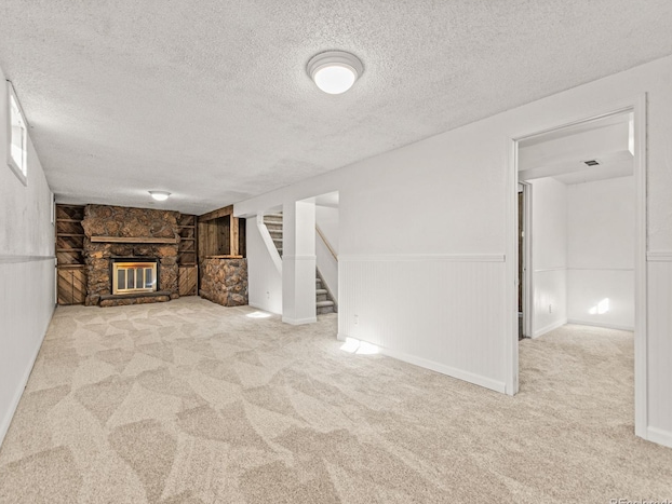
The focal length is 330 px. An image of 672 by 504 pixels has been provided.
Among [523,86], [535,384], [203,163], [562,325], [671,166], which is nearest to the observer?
[671,166]

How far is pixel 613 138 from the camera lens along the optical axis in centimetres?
277

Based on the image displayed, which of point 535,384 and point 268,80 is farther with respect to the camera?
point 535,384

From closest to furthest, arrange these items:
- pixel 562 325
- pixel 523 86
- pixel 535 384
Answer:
pixel 523 86 → pixel 535 384 → pixel 562 325

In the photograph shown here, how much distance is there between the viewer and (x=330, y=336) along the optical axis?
4322 mm

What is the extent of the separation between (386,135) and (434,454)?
8.31 feet

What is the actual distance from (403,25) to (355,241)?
2.55 metres

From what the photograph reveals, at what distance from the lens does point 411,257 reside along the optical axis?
330cm

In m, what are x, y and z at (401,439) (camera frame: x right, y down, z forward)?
(0.37, 1.06, 1.88)

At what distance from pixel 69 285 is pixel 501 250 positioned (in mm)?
8634

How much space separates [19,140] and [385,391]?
3572mm

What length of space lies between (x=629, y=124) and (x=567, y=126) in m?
0.92

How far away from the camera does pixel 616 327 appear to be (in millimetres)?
4706

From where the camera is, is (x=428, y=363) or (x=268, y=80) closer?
(x=268, y=80)

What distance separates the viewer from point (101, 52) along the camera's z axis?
180cm

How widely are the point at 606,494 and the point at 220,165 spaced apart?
4323 millimetres

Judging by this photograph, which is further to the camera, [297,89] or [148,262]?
[148,262]

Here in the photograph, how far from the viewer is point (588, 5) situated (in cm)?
151

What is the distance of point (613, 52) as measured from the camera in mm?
1854

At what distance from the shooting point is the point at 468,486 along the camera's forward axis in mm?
1516

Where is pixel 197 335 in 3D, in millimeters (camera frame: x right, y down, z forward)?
(-1822, 1092, 4357)

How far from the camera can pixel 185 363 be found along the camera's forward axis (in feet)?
10.6

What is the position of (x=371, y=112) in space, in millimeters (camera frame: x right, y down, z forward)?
(273, -1089, 2617)
